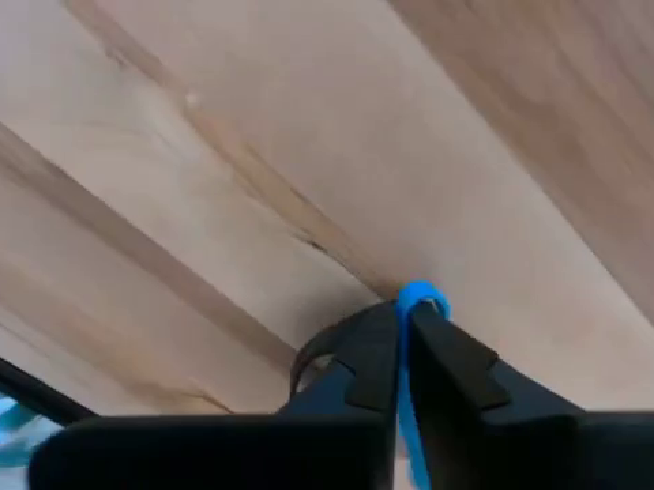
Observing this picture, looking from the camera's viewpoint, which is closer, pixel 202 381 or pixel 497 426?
pixel 497 426

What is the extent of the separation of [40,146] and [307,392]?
10.0 centimetres

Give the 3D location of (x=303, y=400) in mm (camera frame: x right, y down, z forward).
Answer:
(-3, 21, 61)

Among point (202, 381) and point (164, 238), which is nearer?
point (164, 238)

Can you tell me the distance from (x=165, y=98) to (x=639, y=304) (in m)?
0.129

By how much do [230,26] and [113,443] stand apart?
83 mm

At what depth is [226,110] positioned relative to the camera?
103mm

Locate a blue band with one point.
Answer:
[413, 302]

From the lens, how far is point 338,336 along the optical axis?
0.413ft

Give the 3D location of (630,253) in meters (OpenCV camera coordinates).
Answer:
(0.075, 0.002, 0.103)

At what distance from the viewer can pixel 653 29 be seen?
77mm

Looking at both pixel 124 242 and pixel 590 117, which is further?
pixel 124 242

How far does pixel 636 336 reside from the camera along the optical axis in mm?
116

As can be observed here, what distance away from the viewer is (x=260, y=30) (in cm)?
9.2

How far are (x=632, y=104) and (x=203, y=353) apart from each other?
0.139 metres

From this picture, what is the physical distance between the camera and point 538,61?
0.276ft

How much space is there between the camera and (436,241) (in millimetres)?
111

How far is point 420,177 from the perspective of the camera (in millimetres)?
103
